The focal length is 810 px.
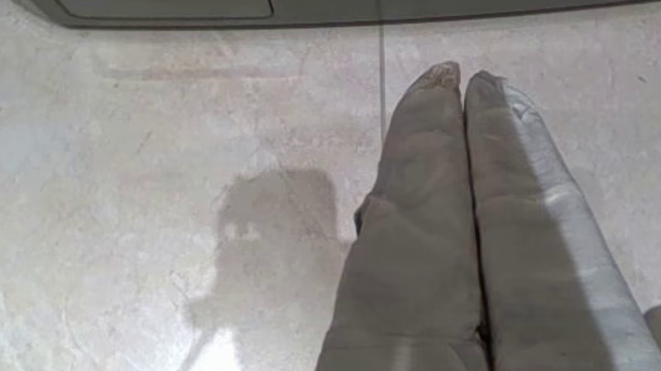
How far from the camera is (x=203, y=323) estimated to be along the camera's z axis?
65.9cm

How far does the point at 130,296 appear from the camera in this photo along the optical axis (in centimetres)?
66.7

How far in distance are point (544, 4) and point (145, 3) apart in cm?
32.2

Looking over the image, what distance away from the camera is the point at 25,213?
682 millimetres

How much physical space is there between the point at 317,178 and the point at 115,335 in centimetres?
20.2

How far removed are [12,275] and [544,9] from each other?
0.489 meters

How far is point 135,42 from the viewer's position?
0.702 meters

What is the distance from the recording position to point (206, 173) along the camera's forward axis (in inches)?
26.78

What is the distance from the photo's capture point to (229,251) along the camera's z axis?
668 mm

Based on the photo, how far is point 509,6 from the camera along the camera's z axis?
662 millimetres

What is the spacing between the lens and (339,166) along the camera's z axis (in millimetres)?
676

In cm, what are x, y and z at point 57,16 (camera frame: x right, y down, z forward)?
(-21.7, -13.7, 66.4)

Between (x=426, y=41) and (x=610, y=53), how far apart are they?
15.9cm

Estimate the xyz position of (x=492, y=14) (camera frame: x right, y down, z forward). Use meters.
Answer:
(0.137, -0.146, 0.672)

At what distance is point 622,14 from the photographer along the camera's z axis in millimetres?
685

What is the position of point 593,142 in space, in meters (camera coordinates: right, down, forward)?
(0.221, -0.037, 0.667)
